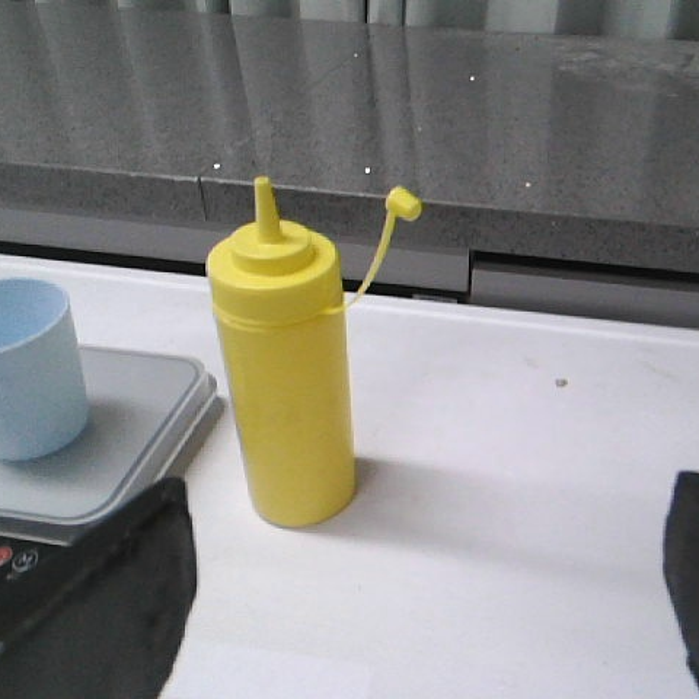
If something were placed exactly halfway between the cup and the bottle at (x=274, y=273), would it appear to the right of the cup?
yes

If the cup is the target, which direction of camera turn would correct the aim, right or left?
left

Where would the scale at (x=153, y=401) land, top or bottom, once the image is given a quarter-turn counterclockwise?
bottom

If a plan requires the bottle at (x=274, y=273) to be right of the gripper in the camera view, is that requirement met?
no

